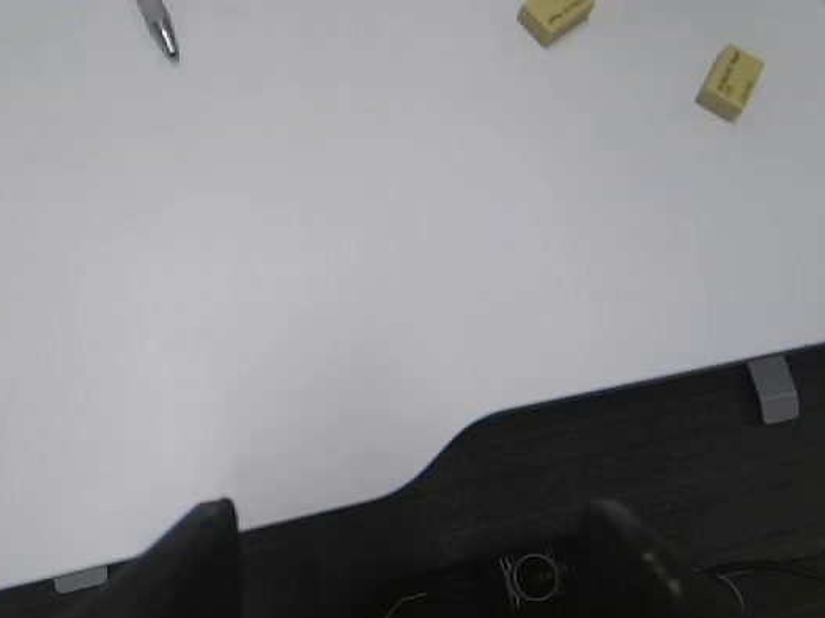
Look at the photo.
What lateral and vertical jog brings the TCP onto the line toward the grey pen at (166, 46)? Left 0.104 m, up 0.077 m.
how far in front of the tool tip is the grey pen at (166, 46), along the approach 0.272 m.
